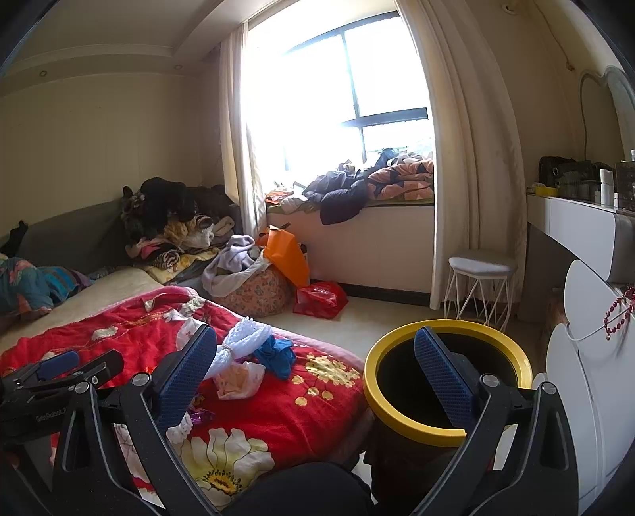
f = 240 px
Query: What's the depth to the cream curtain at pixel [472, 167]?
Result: I'd estimate 97.5 centimetres.
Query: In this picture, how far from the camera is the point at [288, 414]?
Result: The point at [288, 414] sits about 27.5 centimetres away.
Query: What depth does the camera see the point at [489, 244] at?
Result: Looks like 104.5 centimetres.
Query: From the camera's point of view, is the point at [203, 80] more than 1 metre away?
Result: Yep.
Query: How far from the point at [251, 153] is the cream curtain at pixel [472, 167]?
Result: My estimate is 163.1 centimetres.
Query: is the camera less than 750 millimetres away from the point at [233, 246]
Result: Nope.
